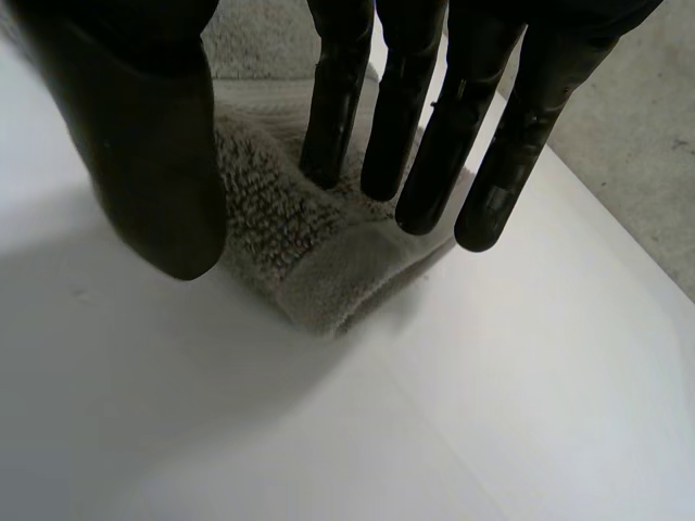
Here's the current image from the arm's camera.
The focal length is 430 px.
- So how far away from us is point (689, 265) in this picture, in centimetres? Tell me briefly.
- Point (689, 265) is at a depth of 54.7cm.
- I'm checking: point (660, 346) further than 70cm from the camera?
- No.
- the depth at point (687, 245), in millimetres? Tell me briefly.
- Measured from the camera, point (687, 245) is 541mm away.
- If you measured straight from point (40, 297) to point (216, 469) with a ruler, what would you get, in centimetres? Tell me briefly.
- Between point (40, 297) and point (216, 469), the distance is 5.6cm.
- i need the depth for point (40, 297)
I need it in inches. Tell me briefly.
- Looking through the camera, point (40, 297) is about 3.8in away.
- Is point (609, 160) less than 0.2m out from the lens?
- No.
